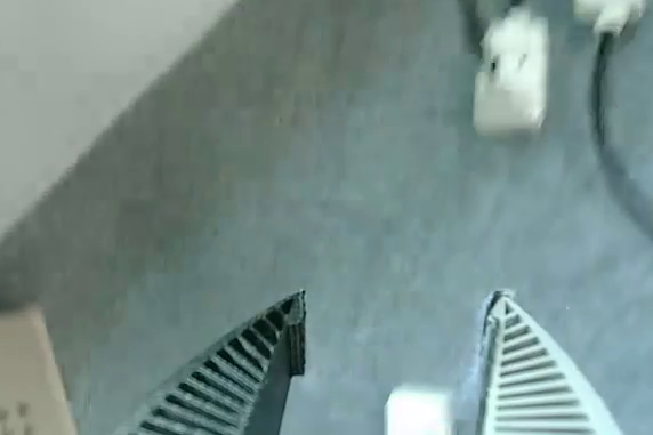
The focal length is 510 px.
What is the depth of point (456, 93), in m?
0.271
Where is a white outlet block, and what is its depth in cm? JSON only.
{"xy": [509, 102], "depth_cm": 23.2}
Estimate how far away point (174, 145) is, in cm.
35.1
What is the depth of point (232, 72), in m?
0.333
